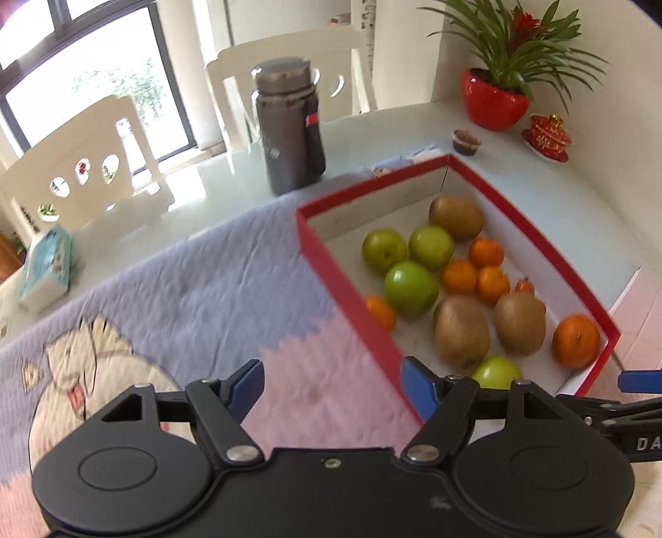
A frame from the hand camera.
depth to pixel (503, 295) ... 27.1 cm
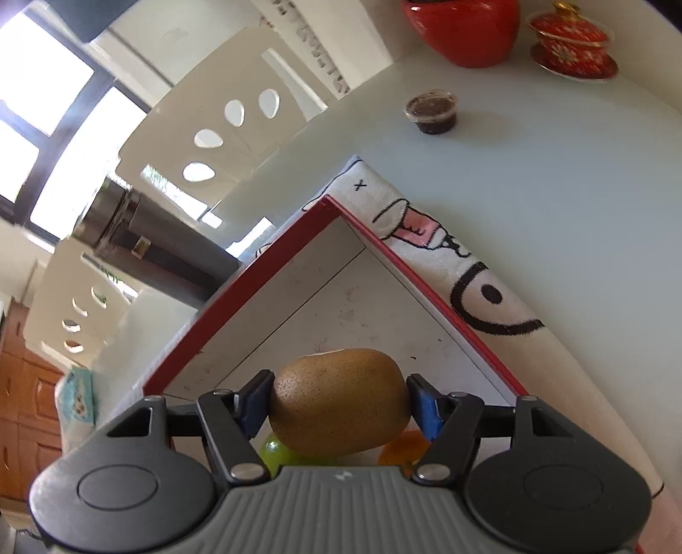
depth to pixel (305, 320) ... 24.8 cm
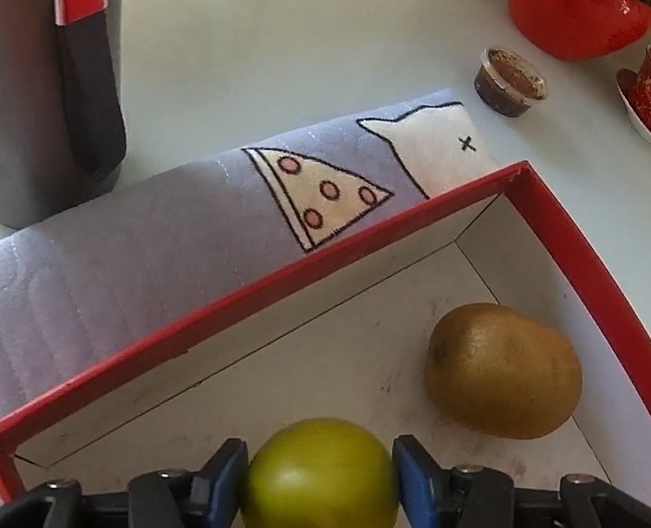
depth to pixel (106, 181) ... 20.9 cm
